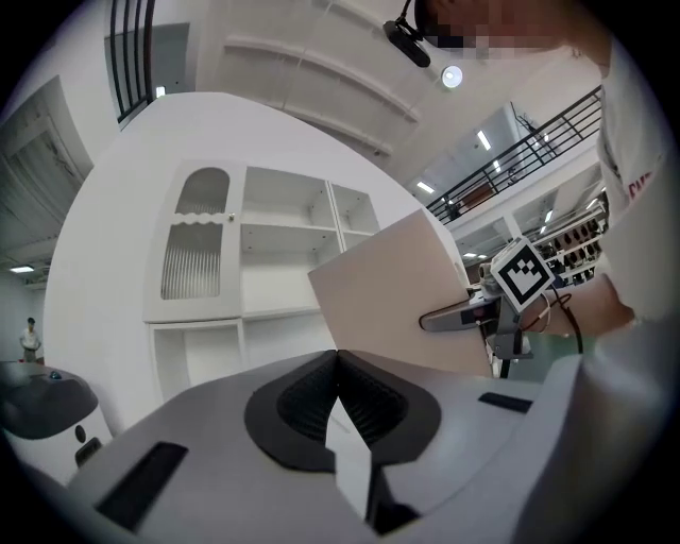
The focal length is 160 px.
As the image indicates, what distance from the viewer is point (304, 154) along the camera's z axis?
1.067 metres

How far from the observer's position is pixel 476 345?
0.177 metres

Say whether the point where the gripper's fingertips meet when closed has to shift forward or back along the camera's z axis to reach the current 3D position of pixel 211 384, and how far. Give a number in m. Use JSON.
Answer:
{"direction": "back", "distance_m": 0.053}

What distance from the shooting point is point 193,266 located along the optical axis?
1.190 ft

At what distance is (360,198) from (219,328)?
96.0 centimetres

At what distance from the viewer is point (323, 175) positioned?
3.554 ft

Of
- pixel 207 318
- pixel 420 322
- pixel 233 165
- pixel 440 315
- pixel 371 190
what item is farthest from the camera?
pixel 371 190

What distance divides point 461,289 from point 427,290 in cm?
5.1

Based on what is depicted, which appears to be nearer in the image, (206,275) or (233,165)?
(206,275)

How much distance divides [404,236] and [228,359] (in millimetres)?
713

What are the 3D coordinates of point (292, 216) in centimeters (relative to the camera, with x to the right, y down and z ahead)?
(-26.2, -31.0, 84.1)

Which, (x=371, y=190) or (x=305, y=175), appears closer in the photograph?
(x=305, y=175)

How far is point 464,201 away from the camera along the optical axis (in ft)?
11.497

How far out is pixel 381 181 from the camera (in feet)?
5.056

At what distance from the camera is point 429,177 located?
15.623 feet

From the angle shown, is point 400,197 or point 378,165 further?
point 378,165

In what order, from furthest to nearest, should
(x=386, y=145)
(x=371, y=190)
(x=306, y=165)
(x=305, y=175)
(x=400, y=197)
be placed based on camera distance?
1. (x=386, y=145)
2. (x=400, y=197)
3. (x=371, y=190)
4. (x=306, y=165)
5. (x=305, y=175)

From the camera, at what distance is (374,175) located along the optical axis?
1.498m

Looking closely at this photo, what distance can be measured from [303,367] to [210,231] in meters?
0.532

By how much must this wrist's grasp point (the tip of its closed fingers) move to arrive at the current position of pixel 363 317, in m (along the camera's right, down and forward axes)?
(0.031, 0.020, 0.145)

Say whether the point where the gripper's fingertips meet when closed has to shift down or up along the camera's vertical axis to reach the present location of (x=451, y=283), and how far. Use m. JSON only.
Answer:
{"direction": "up", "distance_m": 0.037}

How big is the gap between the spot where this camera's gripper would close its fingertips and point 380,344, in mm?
161

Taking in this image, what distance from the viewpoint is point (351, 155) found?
142.5cm

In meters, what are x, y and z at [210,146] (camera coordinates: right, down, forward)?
(-0.813, -0.796, 0.686)

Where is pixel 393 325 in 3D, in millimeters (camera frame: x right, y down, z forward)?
(83, 83, 235)

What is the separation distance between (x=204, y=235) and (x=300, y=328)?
0.520m

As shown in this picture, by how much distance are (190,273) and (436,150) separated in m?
5.986
